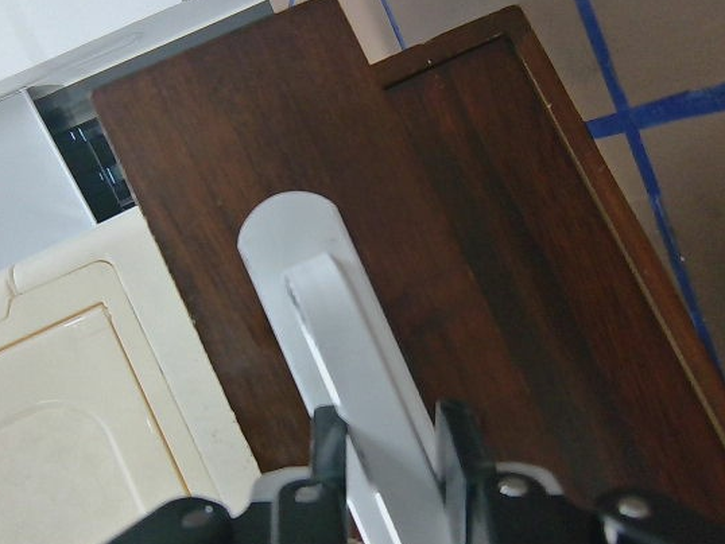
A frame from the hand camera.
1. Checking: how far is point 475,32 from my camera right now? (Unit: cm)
31 cm
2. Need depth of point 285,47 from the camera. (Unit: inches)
7 in
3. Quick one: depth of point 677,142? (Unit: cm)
26 cm
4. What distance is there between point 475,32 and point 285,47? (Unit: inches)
6 in
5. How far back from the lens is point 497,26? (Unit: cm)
31 cm
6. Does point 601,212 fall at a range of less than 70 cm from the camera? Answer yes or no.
yes
